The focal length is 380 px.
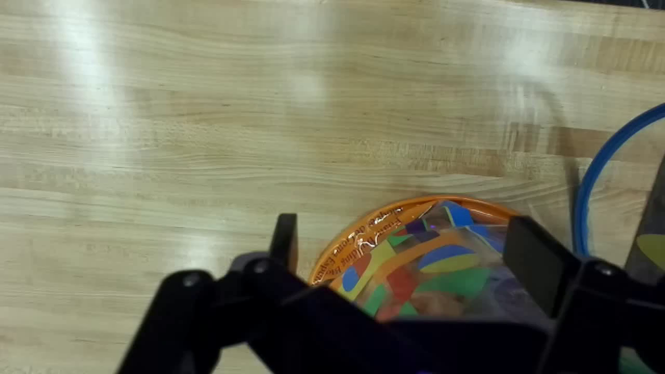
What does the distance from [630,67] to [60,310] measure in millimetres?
593

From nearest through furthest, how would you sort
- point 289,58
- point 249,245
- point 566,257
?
point 566,257
point 289,58
point 249,245

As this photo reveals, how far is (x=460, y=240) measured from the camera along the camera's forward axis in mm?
247

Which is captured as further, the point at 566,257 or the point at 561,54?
the point at 561,54

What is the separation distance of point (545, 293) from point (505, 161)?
24.4 cm

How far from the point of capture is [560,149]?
348 millimetres

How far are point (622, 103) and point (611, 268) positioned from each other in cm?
29.8

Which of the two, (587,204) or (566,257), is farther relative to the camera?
(587,204)

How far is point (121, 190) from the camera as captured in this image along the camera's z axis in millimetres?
358

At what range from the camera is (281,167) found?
13.83 inches

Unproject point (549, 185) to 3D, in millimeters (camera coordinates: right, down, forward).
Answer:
(203, -2, 359)

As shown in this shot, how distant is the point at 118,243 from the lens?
0.38m

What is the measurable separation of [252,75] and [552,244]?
27.0 cm

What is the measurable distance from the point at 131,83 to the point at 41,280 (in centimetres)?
23.0

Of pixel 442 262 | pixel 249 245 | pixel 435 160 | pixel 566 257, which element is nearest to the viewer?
pixel 566 257

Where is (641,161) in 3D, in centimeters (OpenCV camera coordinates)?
(28.5, -2.5, 35.3)

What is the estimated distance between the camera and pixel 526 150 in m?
0.35

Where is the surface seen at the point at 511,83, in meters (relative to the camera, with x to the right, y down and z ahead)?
(0.154, -0.091, 0.330)

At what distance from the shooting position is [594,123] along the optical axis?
13.45 inches

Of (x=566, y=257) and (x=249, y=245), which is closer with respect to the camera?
(x=566, y=257)

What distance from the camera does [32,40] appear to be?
12.49 inches

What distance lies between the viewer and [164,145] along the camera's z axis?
345 mm

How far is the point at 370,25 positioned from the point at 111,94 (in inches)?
9.03
